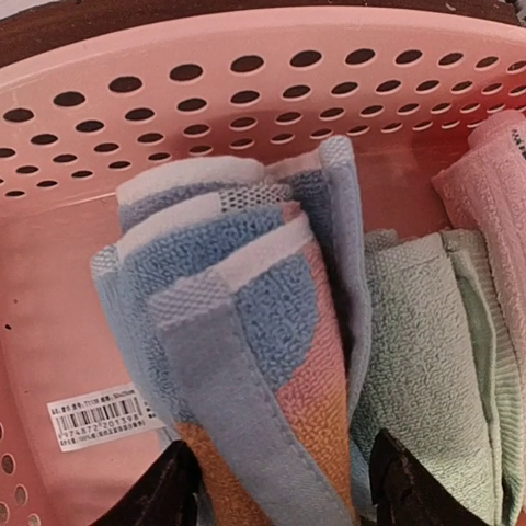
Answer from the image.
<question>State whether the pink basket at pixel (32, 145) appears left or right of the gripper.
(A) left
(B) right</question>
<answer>A</answer>
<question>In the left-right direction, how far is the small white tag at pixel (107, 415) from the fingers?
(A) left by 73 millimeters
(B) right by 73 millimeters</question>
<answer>A</answer>
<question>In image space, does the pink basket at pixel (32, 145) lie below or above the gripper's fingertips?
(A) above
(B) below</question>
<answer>A</answer>
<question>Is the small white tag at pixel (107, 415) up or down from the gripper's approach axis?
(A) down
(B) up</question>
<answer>A</answer>
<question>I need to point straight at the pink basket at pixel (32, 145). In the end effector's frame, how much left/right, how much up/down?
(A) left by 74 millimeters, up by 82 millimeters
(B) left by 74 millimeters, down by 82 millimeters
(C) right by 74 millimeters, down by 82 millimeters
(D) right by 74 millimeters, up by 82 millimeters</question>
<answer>A</answer>
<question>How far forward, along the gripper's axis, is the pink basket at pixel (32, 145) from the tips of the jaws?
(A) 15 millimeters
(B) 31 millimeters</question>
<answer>B</answer>
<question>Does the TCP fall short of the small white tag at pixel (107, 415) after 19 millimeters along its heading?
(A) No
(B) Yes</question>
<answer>B</answer>
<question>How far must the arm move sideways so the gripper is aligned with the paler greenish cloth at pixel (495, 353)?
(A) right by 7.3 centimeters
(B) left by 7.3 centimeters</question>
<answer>A</answer>
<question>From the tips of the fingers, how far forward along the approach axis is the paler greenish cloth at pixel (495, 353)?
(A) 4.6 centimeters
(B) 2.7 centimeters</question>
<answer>B</answer>
